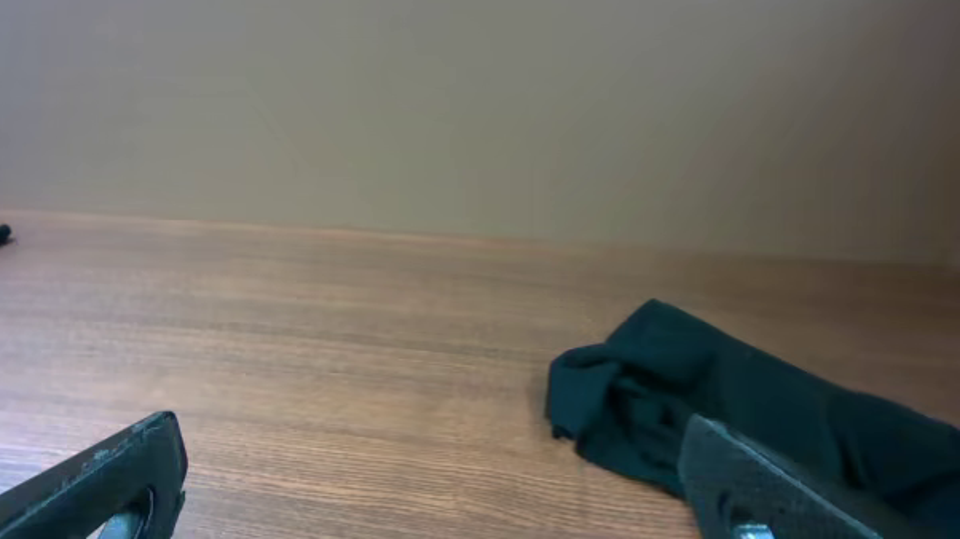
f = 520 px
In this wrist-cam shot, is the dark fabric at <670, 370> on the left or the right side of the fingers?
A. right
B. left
A
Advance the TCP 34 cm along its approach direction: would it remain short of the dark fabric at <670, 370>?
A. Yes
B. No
B
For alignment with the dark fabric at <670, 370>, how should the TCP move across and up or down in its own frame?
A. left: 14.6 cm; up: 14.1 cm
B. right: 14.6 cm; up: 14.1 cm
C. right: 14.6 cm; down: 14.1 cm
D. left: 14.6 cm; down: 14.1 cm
C
